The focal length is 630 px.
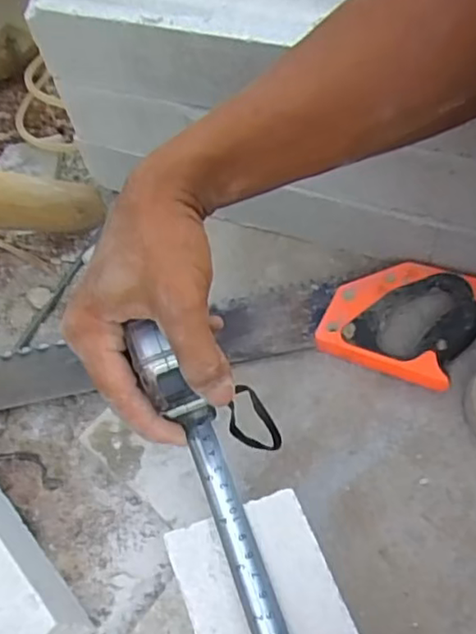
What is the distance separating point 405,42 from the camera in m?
0.31

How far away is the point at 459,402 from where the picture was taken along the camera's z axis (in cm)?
55.2

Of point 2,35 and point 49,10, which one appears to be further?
point 2,35

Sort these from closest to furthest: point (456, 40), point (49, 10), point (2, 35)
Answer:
point (456, 40), point (49, 10), point (2, 35)

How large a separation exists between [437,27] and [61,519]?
479mm

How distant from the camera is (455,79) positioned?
330 millimetres

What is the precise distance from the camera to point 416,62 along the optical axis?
0.32 metres

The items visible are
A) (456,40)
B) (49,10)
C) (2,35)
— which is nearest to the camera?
(456,40)

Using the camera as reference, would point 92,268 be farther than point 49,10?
No

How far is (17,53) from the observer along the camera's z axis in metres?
0.85

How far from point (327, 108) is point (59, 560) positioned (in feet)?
1.43

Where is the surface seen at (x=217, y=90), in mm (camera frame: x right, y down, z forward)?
(-18, -186, 528)

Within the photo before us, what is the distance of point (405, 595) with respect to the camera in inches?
18.77

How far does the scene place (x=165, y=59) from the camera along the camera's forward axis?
52.4 centimetres

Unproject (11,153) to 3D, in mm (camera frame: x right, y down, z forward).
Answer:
(-292, -208, 805)

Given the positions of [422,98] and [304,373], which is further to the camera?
[304,373]

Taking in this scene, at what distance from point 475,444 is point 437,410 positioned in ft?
0.14

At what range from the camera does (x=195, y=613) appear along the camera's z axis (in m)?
0.30

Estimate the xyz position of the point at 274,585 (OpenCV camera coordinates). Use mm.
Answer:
(18, 134, 307)

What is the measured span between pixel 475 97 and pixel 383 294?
26.3cm

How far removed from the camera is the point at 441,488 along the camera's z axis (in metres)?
0.52

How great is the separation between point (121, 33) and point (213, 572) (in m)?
0.42

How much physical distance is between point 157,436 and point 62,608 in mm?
217
